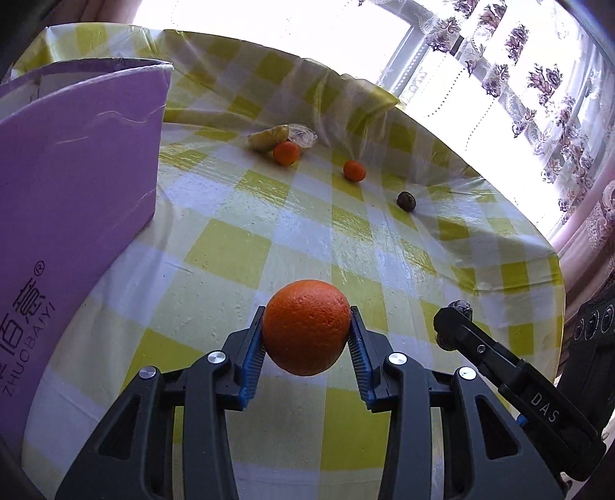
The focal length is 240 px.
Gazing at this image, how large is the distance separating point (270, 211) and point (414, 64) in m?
0.547

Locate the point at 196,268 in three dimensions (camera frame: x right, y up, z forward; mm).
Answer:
(-78, -9, 152)

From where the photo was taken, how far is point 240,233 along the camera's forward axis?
0.638ft

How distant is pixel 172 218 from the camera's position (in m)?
0.171

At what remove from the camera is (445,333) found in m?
0.128

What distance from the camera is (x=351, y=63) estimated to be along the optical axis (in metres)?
0.448

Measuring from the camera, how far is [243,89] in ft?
1.190

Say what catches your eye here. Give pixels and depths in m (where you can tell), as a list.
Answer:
- tall purple box [73,215]
- yellow-checked tablecloth [246,250]: 0.184 m
- dark round fruit [406,200]: 0.418 m
- yellow fruit [267,137]: 0.297 m

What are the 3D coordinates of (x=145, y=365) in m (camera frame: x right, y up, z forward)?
(-0.087, -0.058, 0.093)

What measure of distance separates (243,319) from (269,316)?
0.053 meters

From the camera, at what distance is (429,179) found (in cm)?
47.7

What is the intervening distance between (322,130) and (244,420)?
1.583 feet

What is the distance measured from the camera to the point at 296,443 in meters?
0.100

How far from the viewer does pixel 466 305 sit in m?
0.136

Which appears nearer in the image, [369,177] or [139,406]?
[139,406]

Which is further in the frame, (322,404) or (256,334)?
(322,404)

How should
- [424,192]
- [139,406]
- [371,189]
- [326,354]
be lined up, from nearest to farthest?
[139,406], [326,354], [371,189], [424,192]

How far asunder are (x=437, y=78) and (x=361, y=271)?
0.551 m
